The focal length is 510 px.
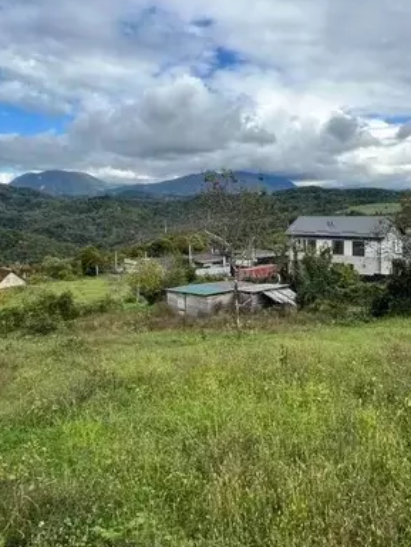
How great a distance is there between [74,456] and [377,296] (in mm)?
24618

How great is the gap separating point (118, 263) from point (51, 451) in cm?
6146

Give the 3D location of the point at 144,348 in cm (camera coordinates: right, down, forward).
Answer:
(-196, 242, 1696)

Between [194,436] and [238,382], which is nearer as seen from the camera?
[194,436]

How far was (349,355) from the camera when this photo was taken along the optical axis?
34.4 feet

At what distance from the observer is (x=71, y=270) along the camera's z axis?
2677 inches

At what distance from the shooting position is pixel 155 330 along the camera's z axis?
83.8 feet

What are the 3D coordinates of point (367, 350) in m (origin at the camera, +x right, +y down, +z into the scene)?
(3.67, 1.72, 11.61)

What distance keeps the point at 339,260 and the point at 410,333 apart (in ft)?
93.9

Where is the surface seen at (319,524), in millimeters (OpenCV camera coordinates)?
(869, 1901, 4014)

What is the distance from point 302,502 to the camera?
14.0 ft

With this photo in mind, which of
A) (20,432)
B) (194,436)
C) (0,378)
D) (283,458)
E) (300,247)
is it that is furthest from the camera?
(300,247)

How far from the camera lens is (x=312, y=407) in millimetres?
6765

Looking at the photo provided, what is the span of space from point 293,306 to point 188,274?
51.8 ft

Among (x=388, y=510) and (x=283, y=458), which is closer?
(x=388, y=510)

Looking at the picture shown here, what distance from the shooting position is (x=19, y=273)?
66.9 meters

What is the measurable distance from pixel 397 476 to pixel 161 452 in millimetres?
2491

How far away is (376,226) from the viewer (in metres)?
43.8

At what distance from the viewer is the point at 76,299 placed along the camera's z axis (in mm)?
39781

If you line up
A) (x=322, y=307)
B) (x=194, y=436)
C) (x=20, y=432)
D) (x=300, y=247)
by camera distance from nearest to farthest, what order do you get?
(x=194, y=436) → (x=20, y=432) → (x=322, y=307) → (x=300, y=247)

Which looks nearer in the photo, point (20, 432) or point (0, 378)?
point (20, 432)

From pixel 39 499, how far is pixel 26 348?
13954 mm

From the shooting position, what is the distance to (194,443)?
5.94 metres
